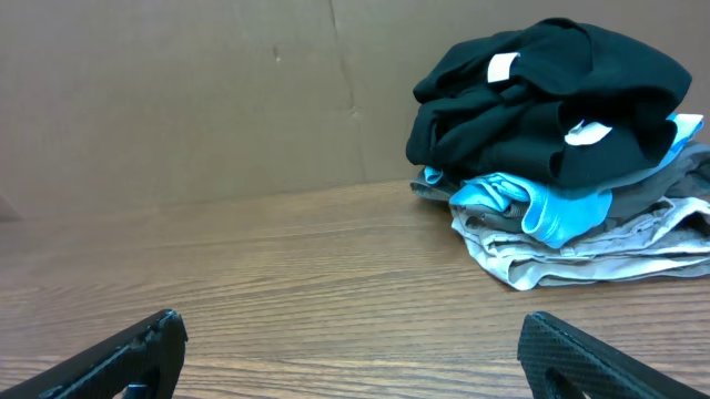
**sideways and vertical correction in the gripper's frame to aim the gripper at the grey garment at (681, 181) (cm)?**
Move the gripper 32.0 centimeters right and 5.9 centimeters down.

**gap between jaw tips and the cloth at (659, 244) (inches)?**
Roughly 14.1 inches.

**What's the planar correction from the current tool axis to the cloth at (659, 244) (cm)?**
To line the gripper up with the cloth at (659, 244) in its own frame, it should move 27.5 centimeters right and 10.0 centimeters down.

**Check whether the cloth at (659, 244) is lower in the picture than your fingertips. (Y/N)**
N.

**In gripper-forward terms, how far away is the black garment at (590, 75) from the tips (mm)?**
Something like 262 millimeters.

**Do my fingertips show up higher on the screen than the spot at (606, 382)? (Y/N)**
Y.

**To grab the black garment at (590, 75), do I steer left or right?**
Right, no doubt.

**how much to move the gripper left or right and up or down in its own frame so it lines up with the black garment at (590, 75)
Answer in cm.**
It's 21.0 centimeters right and 3.8 centimeters up.

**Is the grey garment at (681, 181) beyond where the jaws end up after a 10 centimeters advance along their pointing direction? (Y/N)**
Y

